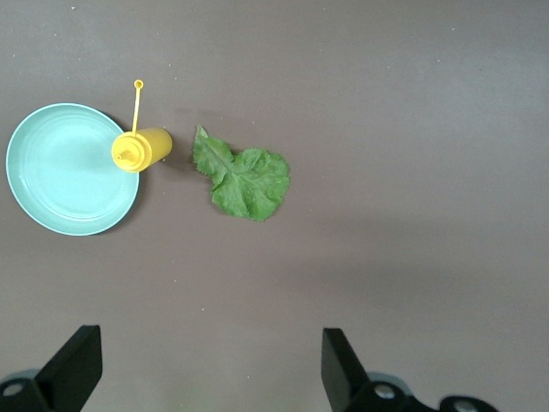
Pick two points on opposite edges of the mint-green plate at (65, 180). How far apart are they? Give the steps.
Physical span ≈ 19.8 cm
Edges: (46, 106), (93, 233)
Apparent span = √((93 − 46)² + (233 − 106)²) = 135 px
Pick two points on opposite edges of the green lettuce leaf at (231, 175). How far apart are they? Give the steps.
Physical span ≈ 14.4 cm
Edges: (194, 162), (283, 195)
Apparent span = √((283 − 194)² + (195 − 162)²) = 95 px
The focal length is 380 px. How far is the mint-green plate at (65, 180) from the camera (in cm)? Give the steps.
Depth = focal length × physical span ÷ apparent span = 380 × 19.8 ÷ 135 = 55.7 cm
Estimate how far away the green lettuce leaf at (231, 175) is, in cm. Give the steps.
Depth = focal length × physical span ÷ apparent span = 380 × 14.4 ÷ 95 = 57.6 cm
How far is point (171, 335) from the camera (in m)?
0.645
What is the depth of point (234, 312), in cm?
63.4
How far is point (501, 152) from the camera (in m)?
0.572
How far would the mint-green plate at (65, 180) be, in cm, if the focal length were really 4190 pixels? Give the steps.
Depth = focal length × physical span ÷ apparent span = 4190 × 19.8 ÷ 135 = 614.5 cm
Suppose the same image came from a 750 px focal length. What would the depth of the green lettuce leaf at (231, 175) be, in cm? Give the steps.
Depth = focal length × physical span ÷ apparent span = 750 × 14.4 ÷ 95 = 113.7 cm
